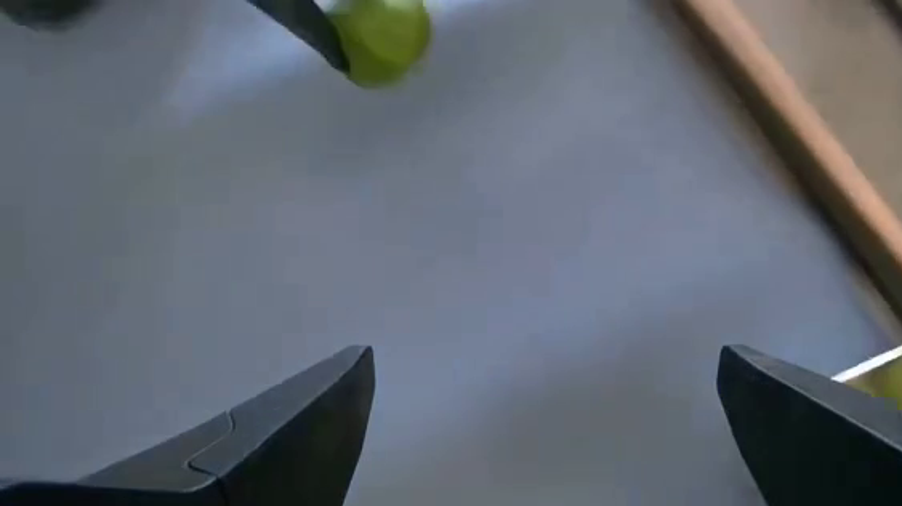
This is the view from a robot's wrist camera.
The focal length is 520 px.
estimated depth of the lime-green ball at 382,26: 23 cm
the lime-green ball at 382,26 L-R distance from jaws: Left by 7 cm
in-hand camera vertical offset from the gripper's centerline to the lime-green ball at 382,26: Up by 8 cm
